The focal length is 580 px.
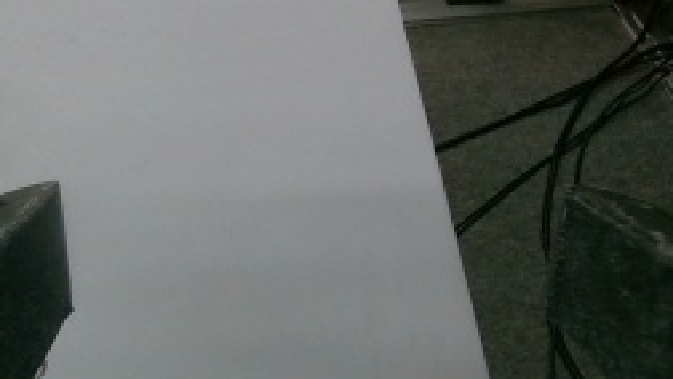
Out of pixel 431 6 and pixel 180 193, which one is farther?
pixel 431 6

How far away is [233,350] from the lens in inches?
5.13

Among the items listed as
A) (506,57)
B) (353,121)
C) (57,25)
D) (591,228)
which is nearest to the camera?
(591,228)

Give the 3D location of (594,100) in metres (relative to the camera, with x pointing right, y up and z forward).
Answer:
(0.462, 0.163, 1.118)

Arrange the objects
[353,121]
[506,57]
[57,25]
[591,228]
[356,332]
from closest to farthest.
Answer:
[591,228], [356,332], [353,121], [57,25], [506,57]

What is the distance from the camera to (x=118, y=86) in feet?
0.629

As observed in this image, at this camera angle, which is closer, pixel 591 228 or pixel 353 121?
pixel 591 228

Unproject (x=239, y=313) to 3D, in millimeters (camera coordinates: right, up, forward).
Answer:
(-23, -29, 136)

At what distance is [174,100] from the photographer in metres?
0.186

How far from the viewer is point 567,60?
1190 mm

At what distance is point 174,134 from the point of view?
0.576 feet

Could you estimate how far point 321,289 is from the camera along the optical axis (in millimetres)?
140

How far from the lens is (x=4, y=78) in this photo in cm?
19.8

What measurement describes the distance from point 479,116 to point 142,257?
1.018 m

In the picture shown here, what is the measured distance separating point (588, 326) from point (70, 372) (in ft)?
0.349

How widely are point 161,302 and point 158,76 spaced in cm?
8.9

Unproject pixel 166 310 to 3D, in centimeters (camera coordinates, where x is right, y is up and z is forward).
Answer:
(-4.1, -2.9, 13.7)

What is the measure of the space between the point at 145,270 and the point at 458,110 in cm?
102.5

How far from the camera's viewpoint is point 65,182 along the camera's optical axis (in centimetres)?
16.5

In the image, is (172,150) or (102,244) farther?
(172,150)

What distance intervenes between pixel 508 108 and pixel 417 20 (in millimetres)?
325

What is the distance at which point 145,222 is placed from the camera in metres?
0.154

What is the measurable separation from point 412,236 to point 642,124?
105.6 centimetres
